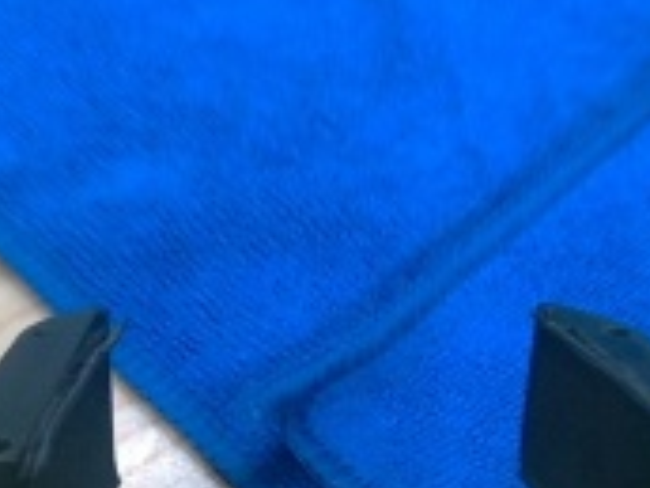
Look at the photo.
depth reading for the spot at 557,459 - 9.4 centimeters.
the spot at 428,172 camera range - 17.6 centimeters.
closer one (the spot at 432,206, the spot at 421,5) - The spot at 432,206.
